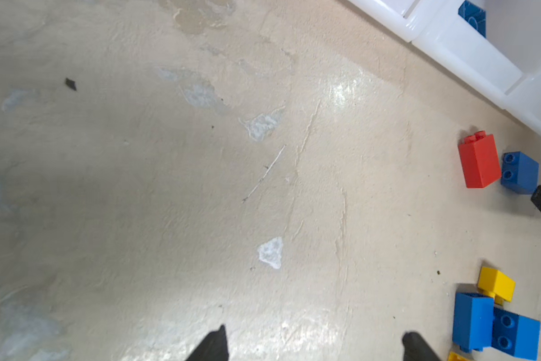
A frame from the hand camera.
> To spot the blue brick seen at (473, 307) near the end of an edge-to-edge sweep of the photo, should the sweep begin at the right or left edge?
left
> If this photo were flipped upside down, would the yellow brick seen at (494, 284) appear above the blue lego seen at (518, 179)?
yes
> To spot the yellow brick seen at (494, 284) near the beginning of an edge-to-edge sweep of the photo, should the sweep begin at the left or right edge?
right
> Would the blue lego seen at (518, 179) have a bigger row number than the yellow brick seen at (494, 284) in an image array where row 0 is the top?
no
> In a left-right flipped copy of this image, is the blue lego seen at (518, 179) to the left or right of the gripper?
left
